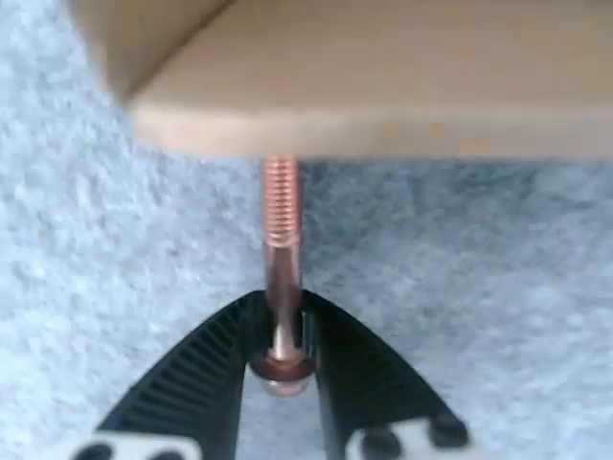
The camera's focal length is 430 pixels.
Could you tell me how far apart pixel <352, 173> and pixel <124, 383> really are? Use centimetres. It comes to 12.5 cm.
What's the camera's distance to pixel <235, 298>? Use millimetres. Pixel <235, 298> sits about 142 mm away.
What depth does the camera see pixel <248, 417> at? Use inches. 7.0 in from the camera.
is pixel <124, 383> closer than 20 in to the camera Yes
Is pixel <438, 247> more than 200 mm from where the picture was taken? No
